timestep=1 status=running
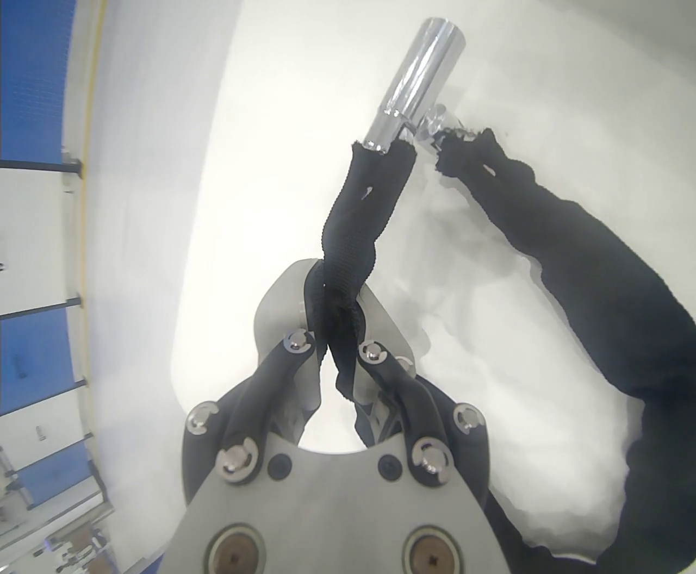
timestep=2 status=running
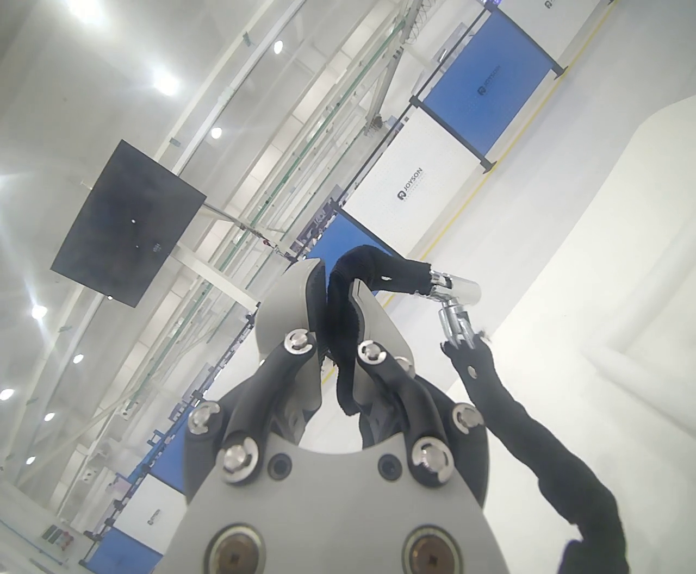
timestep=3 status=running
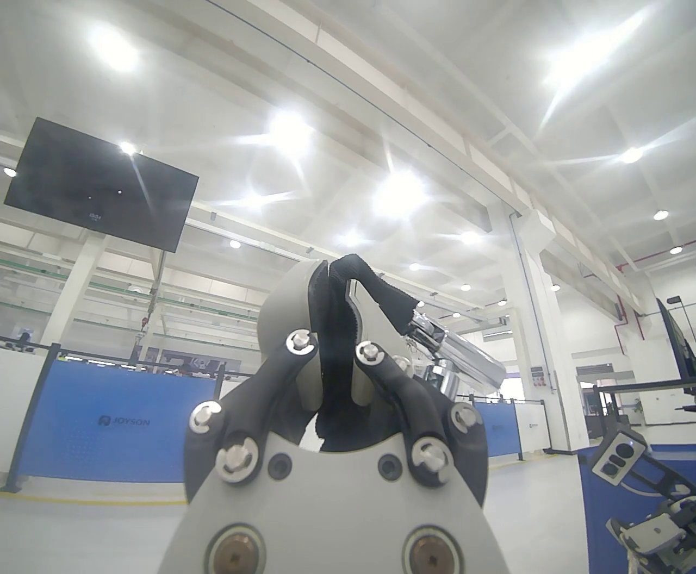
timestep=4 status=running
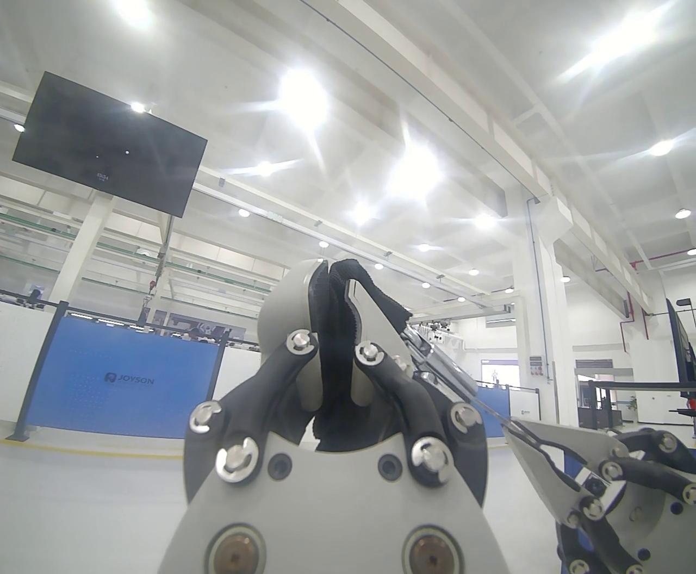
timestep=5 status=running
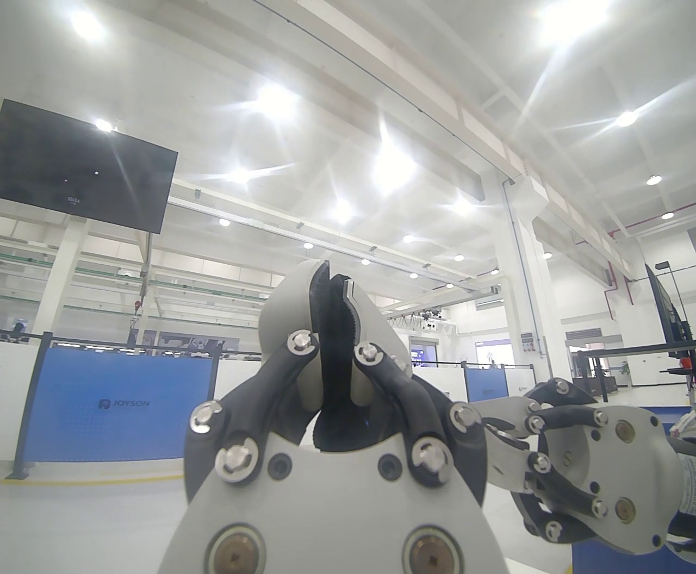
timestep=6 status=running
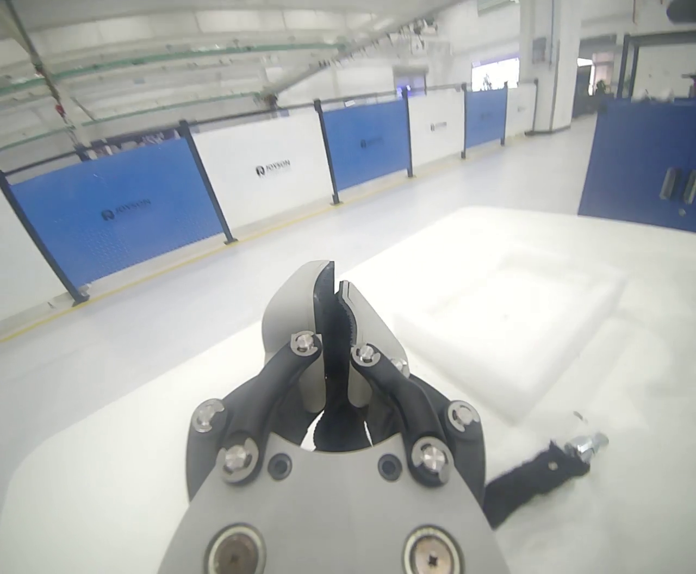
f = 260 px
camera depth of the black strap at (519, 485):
175 mm
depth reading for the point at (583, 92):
5606 mm
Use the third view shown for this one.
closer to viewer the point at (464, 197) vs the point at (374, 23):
the point at (374, 23)
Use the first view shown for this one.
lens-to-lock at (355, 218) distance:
97 mm
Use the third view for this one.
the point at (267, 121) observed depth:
4161 mm
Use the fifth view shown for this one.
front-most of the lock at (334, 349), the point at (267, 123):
the lock at (334, 349)
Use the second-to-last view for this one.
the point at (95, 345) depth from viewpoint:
2290 mm
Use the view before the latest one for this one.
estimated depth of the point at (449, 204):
5836 mm
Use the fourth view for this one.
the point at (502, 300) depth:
6629 mm
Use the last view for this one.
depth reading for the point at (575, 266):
333 mm
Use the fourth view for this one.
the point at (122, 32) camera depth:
3329 mm
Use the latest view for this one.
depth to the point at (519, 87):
4811 mm
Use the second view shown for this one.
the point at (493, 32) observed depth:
2658 mm
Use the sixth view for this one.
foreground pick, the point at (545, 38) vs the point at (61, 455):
the point at (61, 455)
